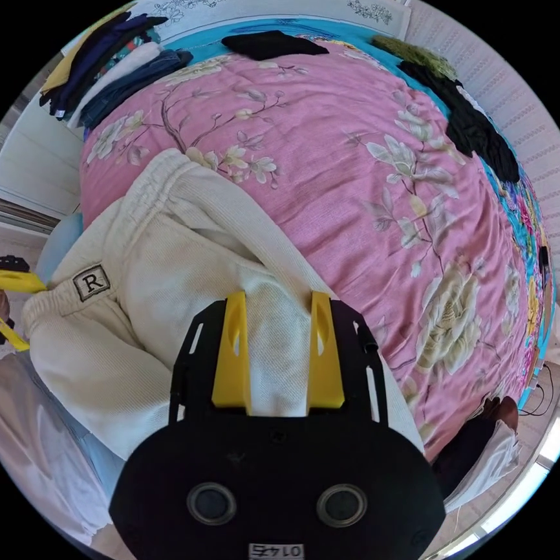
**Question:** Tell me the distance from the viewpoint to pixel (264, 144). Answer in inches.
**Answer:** 8.6 in.

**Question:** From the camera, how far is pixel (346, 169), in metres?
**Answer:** 0.229 m.

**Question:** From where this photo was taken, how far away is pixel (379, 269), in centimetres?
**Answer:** 22.3 cm.

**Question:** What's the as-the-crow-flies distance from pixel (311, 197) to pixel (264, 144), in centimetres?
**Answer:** 10.5 cm.

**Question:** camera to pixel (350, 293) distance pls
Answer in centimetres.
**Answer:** 21.5 cm.

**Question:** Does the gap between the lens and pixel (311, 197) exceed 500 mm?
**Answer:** No.

